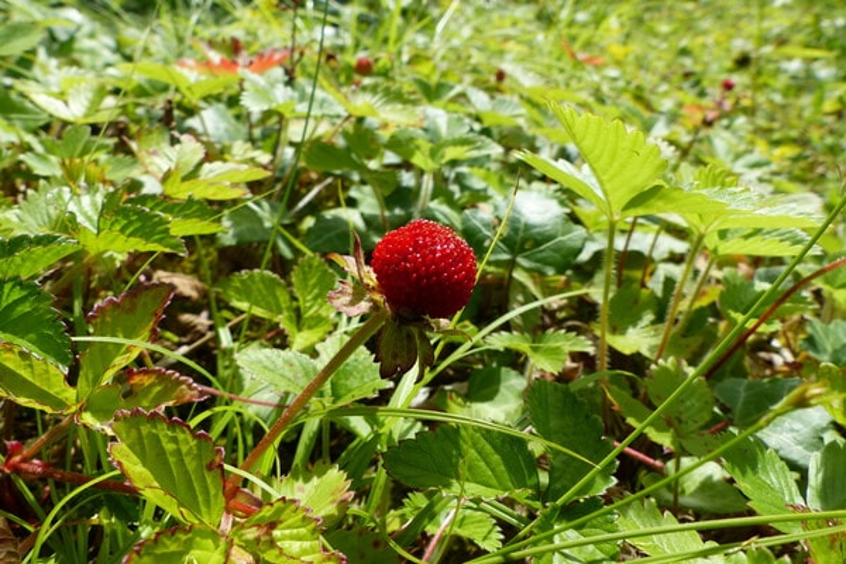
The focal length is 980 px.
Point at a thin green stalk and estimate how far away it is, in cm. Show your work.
Pixel: (308, 396)
Opposite edges: (226, 489), (381, 312)
Apparent span = √((381 − 226)² + (489 − 312)²) = 235 px
Physical span ≈ 2.9 cm
Distance = focal length × physical span / apparent span = 980 × 2.9 / 235 = 12.1 cm
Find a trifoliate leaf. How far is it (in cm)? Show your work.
Pixel: (171, 466)
Opposite edges: (117, 416), (222, 512)
Apparent span = √((222 − 117)² + (512 − 416)²) = 142 px
Physical span ≈ 1.6 cm
Distance = focal length × physical span / apparent span = 980 × 1.6 / 142 = 11.0 cm
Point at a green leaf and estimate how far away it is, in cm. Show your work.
Pixel: (464, 463)
Opposite edges: (384, 456), (533, 467)
Apparent span = √((533 − 384)² + (467 − 456)²) = 149 px
Physical span ≈ 2.0 cm
Distance = focal length × physical span / apparent span = 980 × 2.0 / 149 = 13.2 cm
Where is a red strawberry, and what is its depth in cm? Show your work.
Pixel: (425, 270)
Opposite edges: (374, 251), (471, 288)
Apparent span = √((471 − 374)² + (288 − 251)²) = 104 px
Physical span ≈ 1.2 cm
Distance = focal length × physical span / apparent span = 980 × 1.2 / 104 = 11.3 cm
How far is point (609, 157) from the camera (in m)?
0.133
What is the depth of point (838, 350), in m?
0.172
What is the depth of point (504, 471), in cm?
12.8
